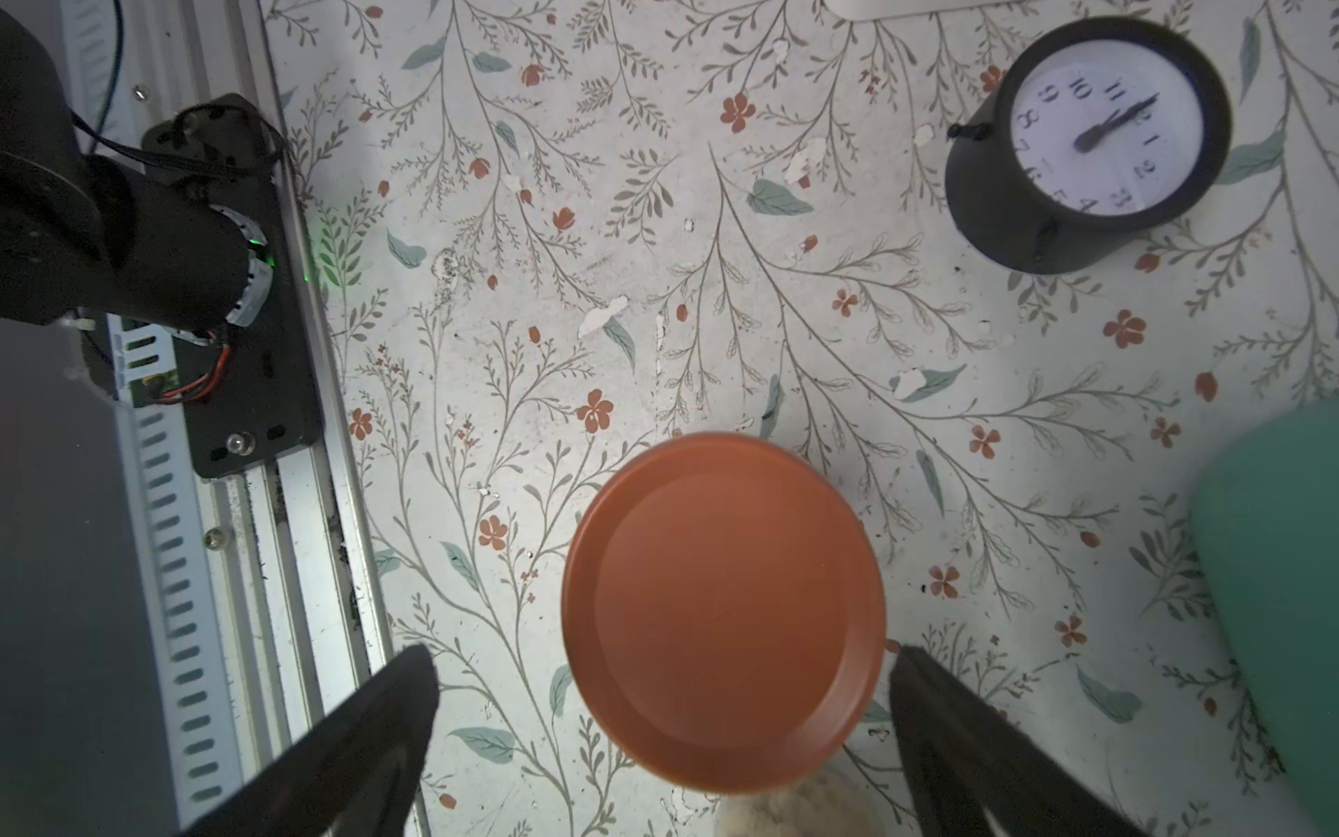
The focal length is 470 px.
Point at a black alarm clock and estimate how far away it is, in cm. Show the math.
Pixel: (1090, 149)
Edges: (1029, 46), (1135, 235)
Size in pixels = sqrt((1135 - 1029)^2 + (235 - 46)^2) = 217 px
Real size ≈ 8.5 cm
Depth = focal length * real size / size in pixels = 470 * 8.5 / 217 = 18.4 cm
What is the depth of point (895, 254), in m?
0.230
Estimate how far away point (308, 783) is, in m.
0.063
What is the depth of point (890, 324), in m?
0.227
